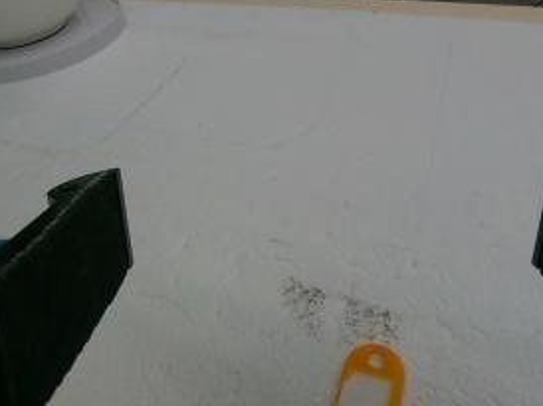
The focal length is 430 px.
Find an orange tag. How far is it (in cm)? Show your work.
Location: (371, 387)
Endpoints: (341, 375), (403, 375)
Apparent size = 403 - 341 = 62 px
Physical size ~ 2.2 cm
Depth = focal length * physical size / apparent size = 430 * 2.2 / 62 = 15.3 cm
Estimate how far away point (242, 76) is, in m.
0.324
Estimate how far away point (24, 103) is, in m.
0.327
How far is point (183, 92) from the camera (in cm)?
31.7
